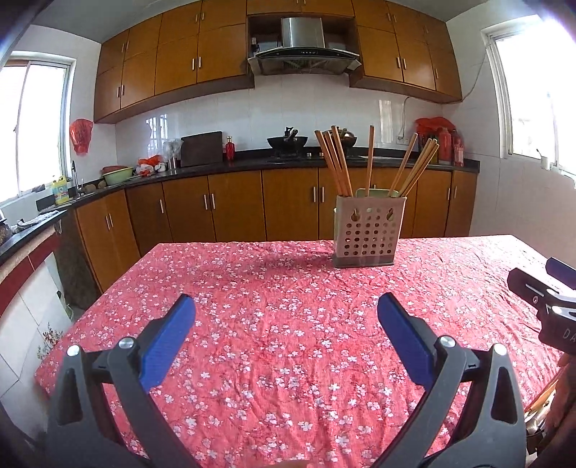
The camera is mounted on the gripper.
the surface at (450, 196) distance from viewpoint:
145 centimetres
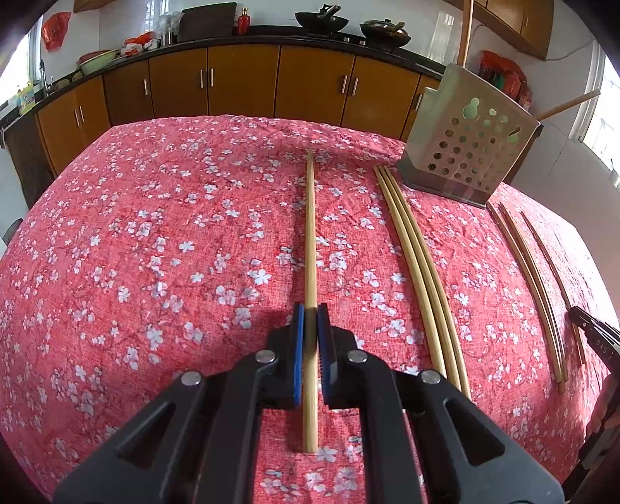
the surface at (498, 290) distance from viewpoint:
16 centimetres
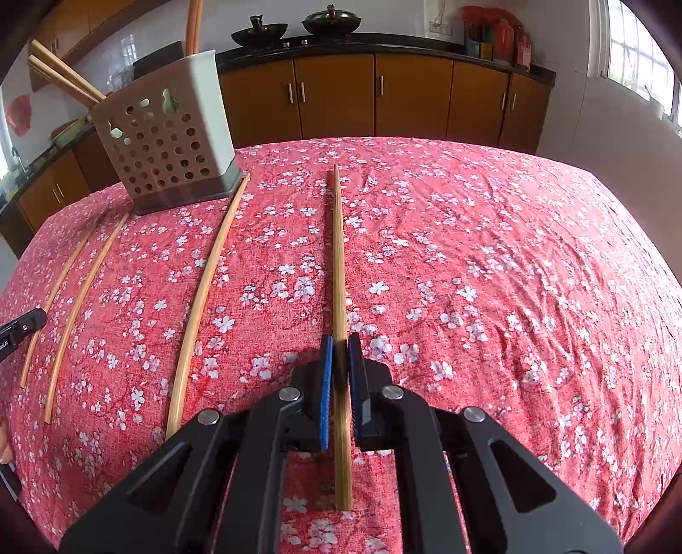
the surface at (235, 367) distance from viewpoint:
12 centimetres
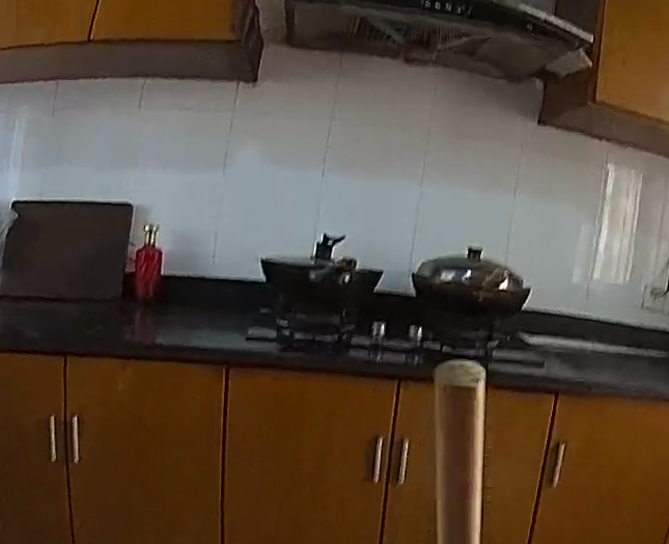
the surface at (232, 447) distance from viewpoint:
133 centimetres
